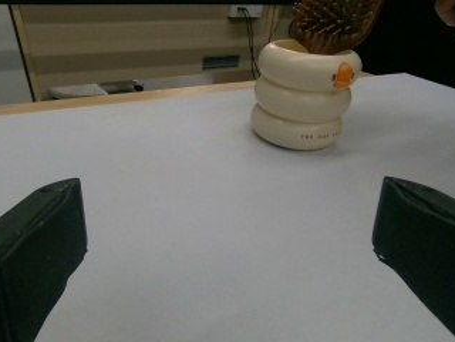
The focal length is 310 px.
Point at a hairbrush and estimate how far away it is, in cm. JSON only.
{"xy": [333, 22], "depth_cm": 30.3}
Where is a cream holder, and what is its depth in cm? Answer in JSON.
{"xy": [304, 81], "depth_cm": 28.8}
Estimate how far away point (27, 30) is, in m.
1.192
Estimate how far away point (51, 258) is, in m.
0.073
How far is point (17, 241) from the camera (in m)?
0.061
